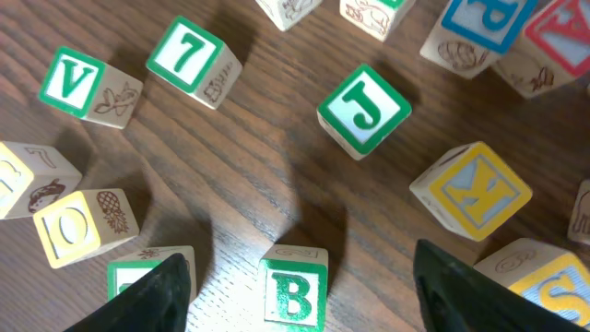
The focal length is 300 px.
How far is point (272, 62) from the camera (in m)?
0.167
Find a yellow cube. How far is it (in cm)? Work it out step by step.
Location: (87, 222)
Edges: (73, 192), (97, 253)
Size in the image = √((97 − 73)² + (253 − 192)²) = 66 px
True size ≈ 3.2 cm
Depth = focal length × true size / size in the image = 300 × 3.2 / 66 = 14.5 cm
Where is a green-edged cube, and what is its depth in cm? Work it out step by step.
Location: (365, 109)
Edges: (338, 88), (386, 135)
Size in the image = √((386 − 338)² + (135 − 88)²) = 67 px
True size ≈ 2.9 cm
Depth = focal length × true size / size in the image = 300 × 2.9 / 67 = 13.0 cm
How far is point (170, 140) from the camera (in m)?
0.172
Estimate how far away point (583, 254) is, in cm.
14.1
